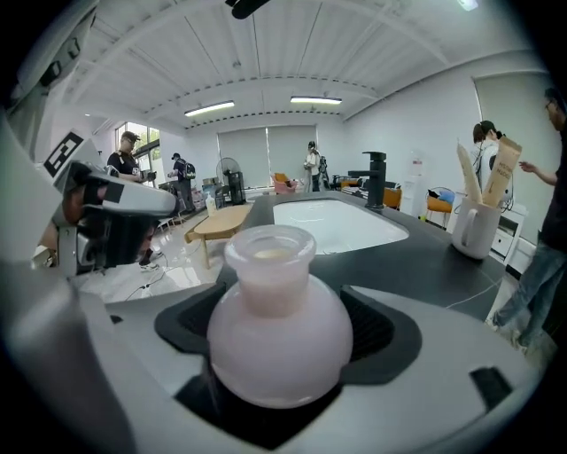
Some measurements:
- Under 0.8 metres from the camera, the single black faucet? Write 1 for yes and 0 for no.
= 1
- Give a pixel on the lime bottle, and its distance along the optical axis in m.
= can't see any lime bottle
